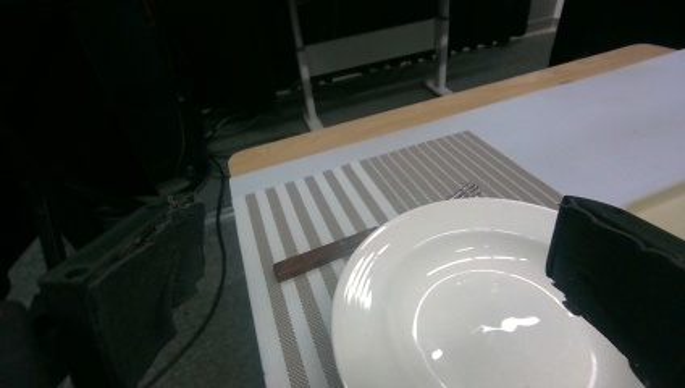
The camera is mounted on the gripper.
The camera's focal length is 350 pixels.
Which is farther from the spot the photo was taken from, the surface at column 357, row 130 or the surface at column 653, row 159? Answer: the surface at column 357, row 130
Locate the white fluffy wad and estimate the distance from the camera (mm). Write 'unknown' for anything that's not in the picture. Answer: unknown
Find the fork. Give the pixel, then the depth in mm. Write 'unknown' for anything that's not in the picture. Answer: column 323, row 253, 307 mm
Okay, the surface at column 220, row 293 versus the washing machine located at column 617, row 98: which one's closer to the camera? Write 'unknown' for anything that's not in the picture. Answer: unknown
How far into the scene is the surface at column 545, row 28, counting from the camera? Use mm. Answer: 2465 mm
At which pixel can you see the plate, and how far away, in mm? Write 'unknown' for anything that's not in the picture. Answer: column 475, row 298, 252 mm
